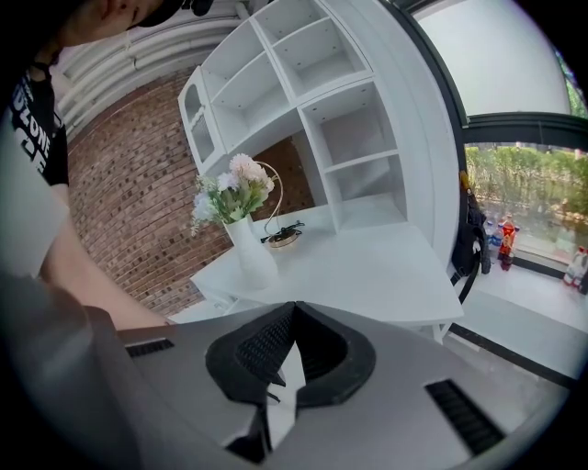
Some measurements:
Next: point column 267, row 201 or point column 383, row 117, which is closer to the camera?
Point column 383, row 117
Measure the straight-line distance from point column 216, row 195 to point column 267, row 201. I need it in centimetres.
99.2 cm
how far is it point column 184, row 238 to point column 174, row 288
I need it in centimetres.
52.2 cm
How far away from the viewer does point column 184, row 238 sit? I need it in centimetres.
99.9 cm
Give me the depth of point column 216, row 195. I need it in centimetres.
27.7 cm
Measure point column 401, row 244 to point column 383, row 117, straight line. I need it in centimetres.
44.4 cm
